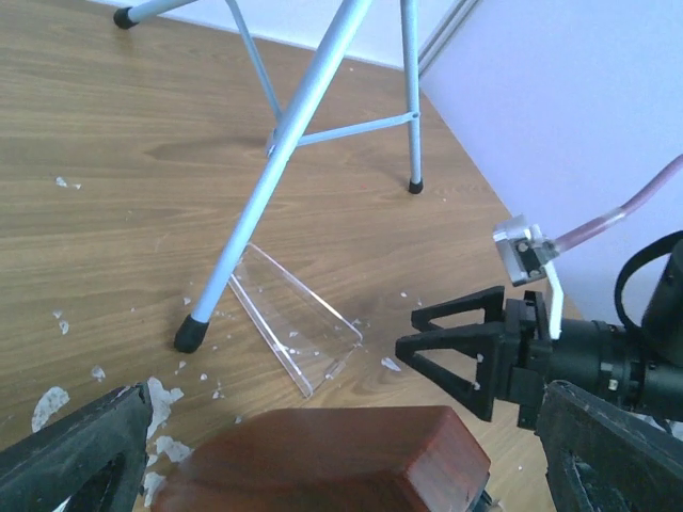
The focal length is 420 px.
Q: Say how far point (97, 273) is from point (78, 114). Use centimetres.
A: 16.6 cm
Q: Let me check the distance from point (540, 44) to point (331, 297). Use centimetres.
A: 58.8 cm
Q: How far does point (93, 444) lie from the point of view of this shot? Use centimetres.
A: 7.4 cm
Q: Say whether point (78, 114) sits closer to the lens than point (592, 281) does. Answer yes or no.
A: Yes
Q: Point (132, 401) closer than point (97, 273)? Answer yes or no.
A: Yes
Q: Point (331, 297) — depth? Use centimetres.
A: 41.2 cm
